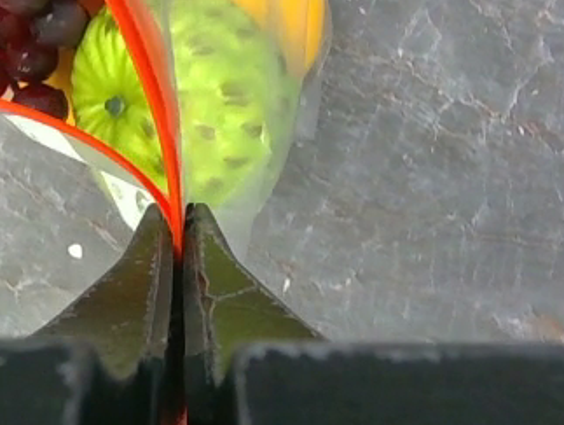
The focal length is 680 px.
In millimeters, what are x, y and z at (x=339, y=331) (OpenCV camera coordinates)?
(29, 62, 377)

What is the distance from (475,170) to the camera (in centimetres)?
38.2

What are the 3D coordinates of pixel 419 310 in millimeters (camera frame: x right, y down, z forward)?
(72, 51, 386)

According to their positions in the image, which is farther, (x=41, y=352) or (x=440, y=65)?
(x=440, y=65)

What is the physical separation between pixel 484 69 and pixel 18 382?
14.71 inches

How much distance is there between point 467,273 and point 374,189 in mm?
69

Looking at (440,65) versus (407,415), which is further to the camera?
(440,65)

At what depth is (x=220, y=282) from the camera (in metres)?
0.101

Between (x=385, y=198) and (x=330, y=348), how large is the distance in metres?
0.342

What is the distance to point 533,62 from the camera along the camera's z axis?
1.252ft

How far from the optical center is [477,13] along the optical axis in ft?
1.218

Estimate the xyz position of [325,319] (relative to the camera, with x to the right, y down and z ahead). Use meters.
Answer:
(0.022, 0.055, 0.375)

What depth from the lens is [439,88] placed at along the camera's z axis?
0.372 metres

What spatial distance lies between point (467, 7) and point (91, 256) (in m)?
0.237

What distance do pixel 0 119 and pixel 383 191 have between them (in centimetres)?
20.2

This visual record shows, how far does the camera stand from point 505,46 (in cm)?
37.7

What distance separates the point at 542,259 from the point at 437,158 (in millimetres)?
82

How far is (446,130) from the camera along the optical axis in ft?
1.233

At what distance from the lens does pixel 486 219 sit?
15.24 inches

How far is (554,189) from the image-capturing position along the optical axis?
0.394 m
